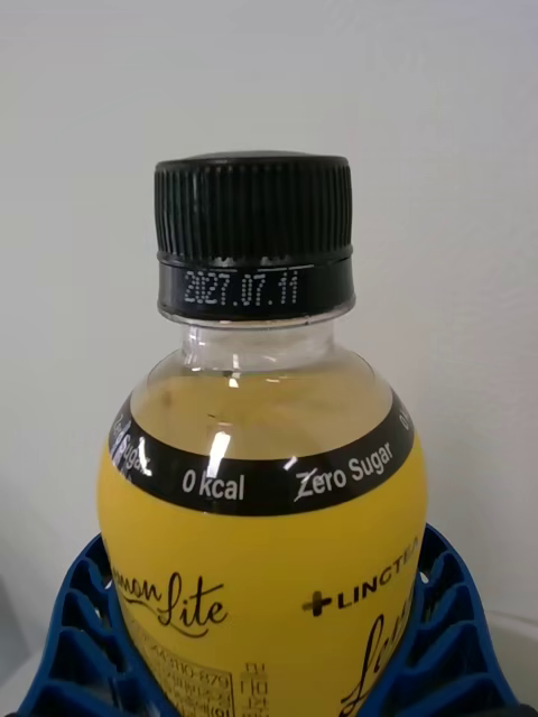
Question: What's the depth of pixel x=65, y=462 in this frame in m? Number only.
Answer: 0.368

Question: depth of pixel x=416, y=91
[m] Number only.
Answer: 0.183

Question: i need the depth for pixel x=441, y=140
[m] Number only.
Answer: 0.185

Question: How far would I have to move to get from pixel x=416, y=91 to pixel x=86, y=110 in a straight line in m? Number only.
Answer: 0.190

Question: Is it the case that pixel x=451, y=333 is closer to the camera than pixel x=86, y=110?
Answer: yes

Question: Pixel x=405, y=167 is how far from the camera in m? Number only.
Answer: 0.193

